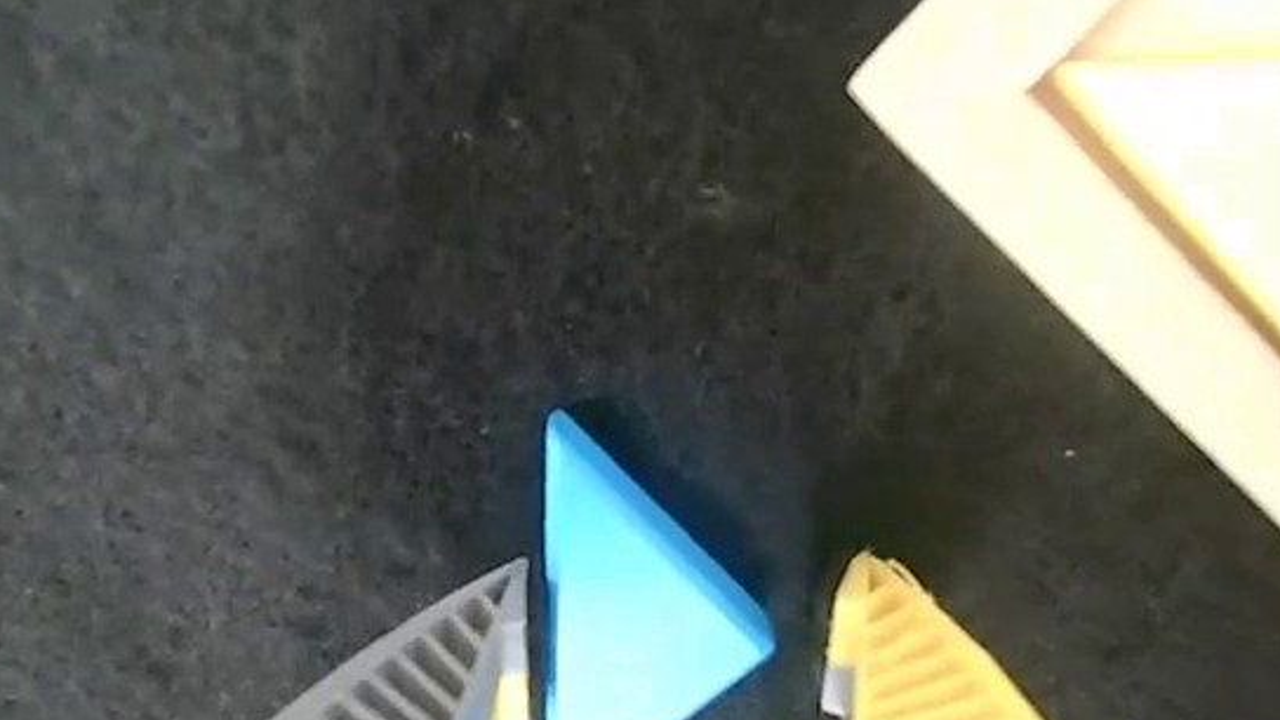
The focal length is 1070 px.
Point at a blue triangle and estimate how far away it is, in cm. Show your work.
Position in the image: (624, 622)
Edge pixels: (540, 614), (768, 614)
Size in pixels = 768 - 540 = 228 px
Real size ≈ 2.5 cm
Depth = focal length × real size / size in pixels = 1070 × 2.5 / 228 = 11.7 cm
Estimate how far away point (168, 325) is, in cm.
10.8
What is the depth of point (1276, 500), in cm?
10.6
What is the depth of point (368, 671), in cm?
10.2
